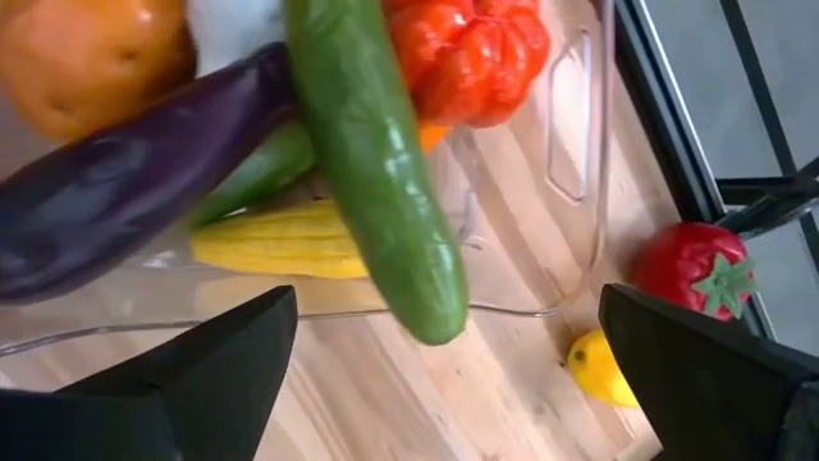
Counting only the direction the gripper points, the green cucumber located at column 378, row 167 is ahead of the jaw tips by 0.051 meters.
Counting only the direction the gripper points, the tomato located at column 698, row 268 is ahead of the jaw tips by 0.142 meters.
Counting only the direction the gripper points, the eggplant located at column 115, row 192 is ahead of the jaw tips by 0.045 meters.
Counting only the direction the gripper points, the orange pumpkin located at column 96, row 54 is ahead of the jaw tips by 0.077 meters.
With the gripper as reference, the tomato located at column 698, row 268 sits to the right.
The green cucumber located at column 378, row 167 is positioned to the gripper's left.
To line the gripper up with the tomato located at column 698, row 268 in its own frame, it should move 0.168 meters right and 0.057 meters down.
